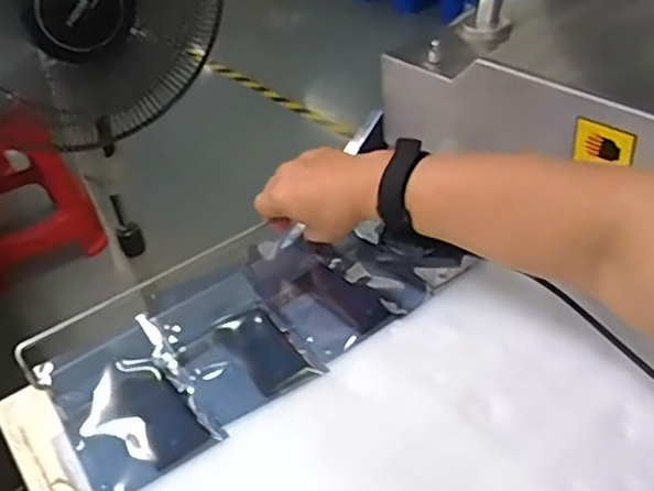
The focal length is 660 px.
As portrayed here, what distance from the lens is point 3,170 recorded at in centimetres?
183.8

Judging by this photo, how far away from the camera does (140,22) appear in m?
0.915

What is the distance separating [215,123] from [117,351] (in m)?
2.138

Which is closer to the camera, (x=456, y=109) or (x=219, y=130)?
(x=456, y=109)

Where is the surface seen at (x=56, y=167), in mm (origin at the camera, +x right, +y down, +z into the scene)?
(-739, -212, 1795)

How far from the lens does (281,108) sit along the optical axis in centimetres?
259.3

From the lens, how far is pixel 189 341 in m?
0.546

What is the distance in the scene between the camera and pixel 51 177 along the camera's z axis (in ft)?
6.000

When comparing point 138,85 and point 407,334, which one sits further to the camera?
point 138,85

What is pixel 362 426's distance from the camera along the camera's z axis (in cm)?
47.6

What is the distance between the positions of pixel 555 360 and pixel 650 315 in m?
0.140

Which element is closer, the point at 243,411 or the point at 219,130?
the point at 243,411

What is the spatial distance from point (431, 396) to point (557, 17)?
682mm

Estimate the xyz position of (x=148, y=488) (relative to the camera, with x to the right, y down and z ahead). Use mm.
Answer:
(-120, 163, 441)

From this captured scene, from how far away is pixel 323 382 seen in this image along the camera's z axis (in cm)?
51.2

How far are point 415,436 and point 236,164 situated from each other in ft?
7.368

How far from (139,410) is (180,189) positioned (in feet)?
7.131

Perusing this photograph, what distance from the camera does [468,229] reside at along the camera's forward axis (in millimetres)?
452

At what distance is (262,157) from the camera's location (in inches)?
103.19

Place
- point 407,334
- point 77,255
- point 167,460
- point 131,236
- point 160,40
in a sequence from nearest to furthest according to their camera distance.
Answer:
point 167,460
point 407,334
point 160,40
point 131,236
point 77,255

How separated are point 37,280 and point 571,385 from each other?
1.699 meters

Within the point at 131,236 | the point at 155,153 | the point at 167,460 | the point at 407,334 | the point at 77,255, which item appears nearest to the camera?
the point at 167,460

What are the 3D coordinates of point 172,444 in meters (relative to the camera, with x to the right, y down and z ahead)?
(-0.110, 0.142, 0.469)
